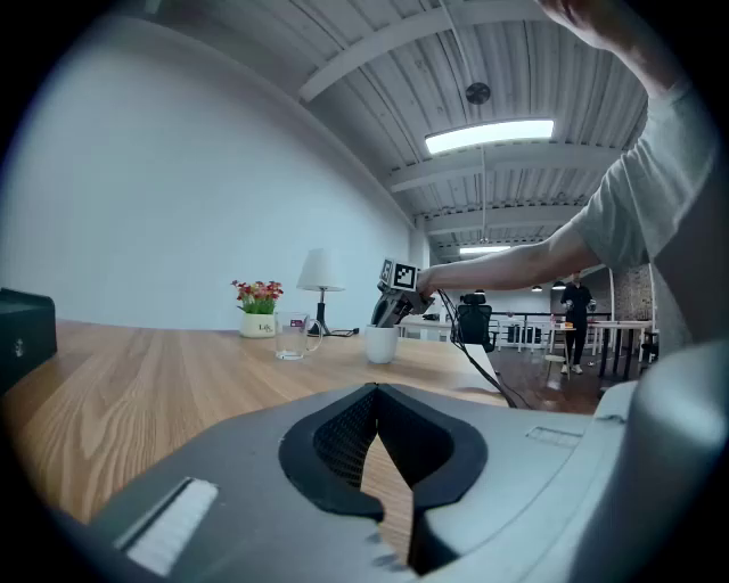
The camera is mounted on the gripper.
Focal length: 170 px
I want to know how far the spot at pixel (x=400, y=408) is from the camera. Measure in centimetres. Roughly is fine. Leave out the unit.
7
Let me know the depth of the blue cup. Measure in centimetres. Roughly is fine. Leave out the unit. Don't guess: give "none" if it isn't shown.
none
